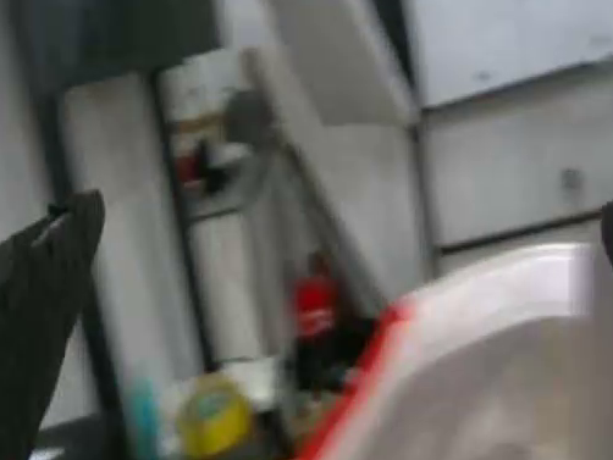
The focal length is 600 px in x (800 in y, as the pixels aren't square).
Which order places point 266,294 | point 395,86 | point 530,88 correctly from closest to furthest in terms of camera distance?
point 395,86, point 266,294, point 530,88

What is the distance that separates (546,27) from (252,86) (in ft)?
4.507

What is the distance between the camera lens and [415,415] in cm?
27.9

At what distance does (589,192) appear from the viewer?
9.642ft

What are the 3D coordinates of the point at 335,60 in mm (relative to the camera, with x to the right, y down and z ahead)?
(83, -378, 1764)

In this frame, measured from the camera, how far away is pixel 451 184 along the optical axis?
2.988m

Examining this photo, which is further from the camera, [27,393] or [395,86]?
[395,86]

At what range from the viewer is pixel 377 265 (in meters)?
3.134

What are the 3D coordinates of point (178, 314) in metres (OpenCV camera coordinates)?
(-0.322, 0.159, 1.496)

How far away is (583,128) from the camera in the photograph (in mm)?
2881

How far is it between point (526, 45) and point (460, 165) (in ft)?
1.742

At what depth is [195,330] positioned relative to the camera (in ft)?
5.048

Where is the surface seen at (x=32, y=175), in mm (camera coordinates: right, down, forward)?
(-439, -66, 943)

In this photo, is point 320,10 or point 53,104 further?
point 320,10

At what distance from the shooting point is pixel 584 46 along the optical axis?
265.0cm

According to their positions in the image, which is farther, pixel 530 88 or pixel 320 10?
pixel 530 88

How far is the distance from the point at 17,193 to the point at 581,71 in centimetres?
251.9

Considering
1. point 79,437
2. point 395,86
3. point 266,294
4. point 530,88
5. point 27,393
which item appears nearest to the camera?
point 27,393

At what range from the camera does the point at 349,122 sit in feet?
6.379

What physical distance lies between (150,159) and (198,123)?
1.079 m

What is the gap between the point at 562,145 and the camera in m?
2.905

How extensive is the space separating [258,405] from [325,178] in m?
1.885

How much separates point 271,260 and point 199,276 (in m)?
1.003
